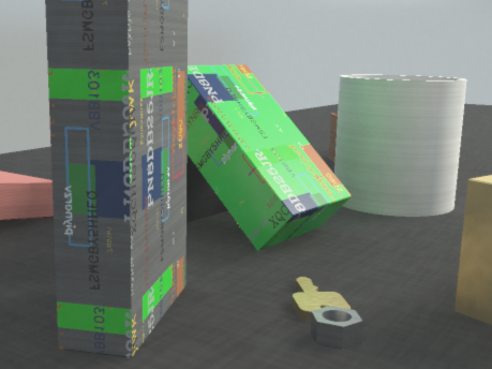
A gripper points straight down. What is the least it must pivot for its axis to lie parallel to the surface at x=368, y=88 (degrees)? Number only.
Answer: 0
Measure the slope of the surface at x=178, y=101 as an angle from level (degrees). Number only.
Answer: 90
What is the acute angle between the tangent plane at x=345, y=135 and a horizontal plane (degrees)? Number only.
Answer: 90
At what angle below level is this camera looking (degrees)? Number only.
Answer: 12
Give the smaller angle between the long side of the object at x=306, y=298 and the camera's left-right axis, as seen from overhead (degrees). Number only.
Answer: 81
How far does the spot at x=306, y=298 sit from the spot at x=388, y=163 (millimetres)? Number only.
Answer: 169
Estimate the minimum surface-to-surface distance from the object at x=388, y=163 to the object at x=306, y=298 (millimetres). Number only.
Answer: 141
